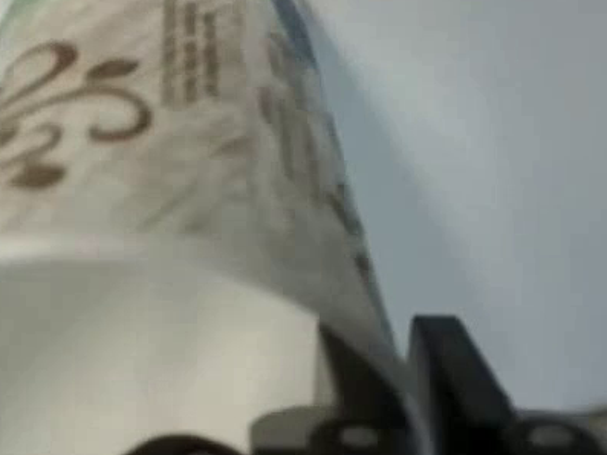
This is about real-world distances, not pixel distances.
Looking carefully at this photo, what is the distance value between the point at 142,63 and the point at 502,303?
14.9 cm

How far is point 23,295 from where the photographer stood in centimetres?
20.5

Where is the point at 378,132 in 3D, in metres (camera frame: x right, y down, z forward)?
(0.016, -0.021, 0.253)

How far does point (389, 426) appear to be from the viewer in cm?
13.2

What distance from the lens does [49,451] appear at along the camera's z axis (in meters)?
0.198

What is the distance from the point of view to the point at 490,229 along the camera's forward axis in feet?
0.887

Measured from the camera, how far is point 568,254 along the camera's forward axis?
27.3 centimetres

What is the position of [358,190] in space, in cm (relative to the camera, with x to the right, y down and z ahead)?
(1.2, -0.9, 26.6)

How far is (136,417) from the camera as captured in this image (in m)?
0.211

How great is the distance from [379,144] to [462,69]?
0.027 metres

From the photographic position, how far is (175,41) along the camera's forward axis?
172 mm

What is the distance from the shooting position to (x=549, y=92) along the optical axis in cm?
24.1

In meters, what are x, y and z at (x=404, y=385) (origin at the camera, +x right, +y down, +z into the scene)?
(0.013, 0.020, 0.146)

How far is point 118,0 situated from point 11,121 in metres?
0.038

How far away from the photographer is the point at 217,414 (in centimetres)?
21.3
